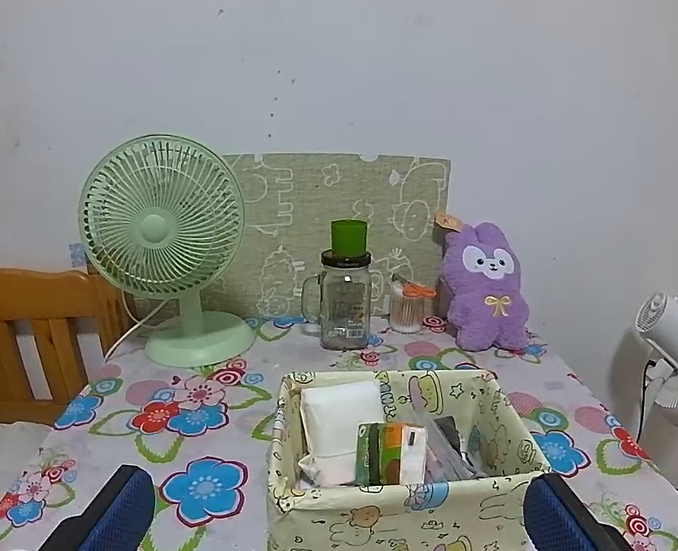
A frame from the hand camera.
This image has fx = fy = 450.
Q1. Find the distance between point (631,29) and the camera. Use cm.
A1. 65.3 centimetres

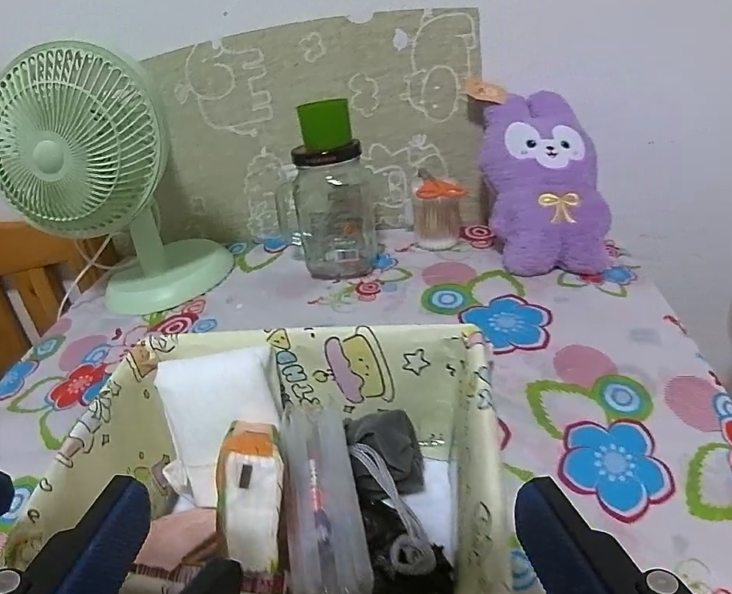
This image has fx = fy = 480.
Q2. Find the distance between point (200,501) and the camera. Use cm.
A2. 24.4 centimetres

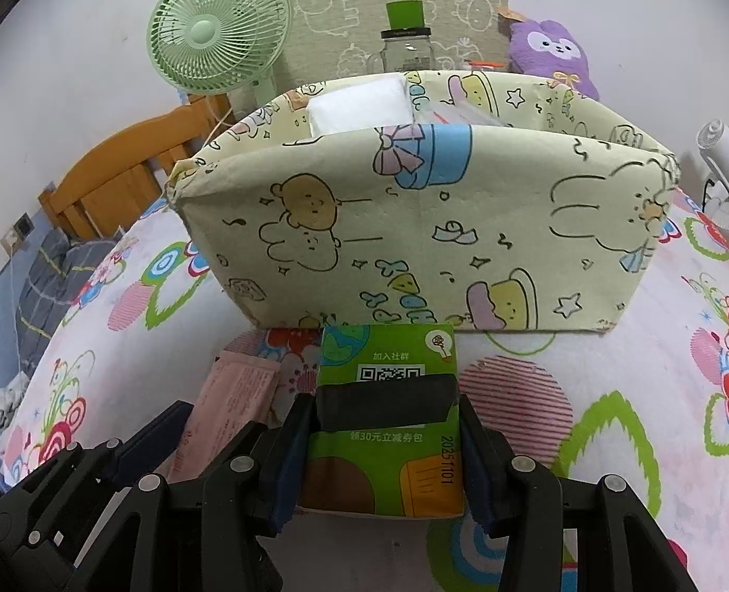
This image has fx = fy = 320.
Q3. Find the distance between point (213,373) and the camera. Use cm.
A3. 14.9 centimetres

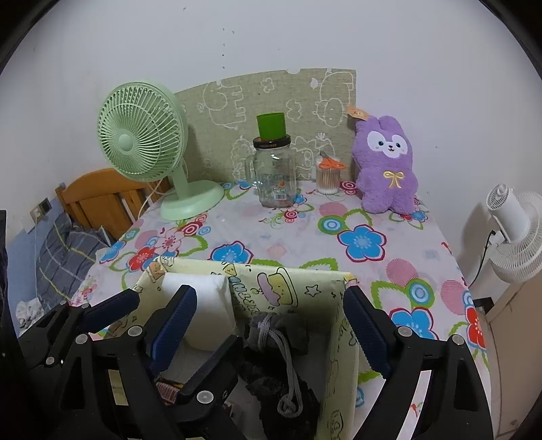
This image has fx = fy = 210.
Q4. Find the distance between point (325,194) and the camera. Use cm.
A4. 44.8 centimetres

